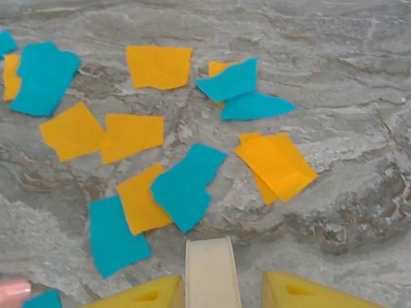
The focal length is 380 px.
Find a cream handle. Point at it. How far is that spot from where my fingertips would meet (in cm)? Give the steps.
Where the fingertips would meet: at (222, 291), depth: about 9.3 cm
Cream handle: at (212, 284), depth: about 9.6 cm
Ahead = object depth - fingertip depth = 9.6 - 9.3 = 0.3 cm
Right of the fingertips: about -0.2 cm
Down from the fingertips: about -0.1 cm
Total distance = sqrt(ahead^2 + right^2 + down^2) = sqrt(0.3^2 + (-0.2)^2 + (-0.1)^2) = 0.4 cm
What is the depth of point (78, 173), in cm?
30.7
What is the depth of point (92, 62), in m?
0.376
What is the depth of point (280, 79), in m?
0.366
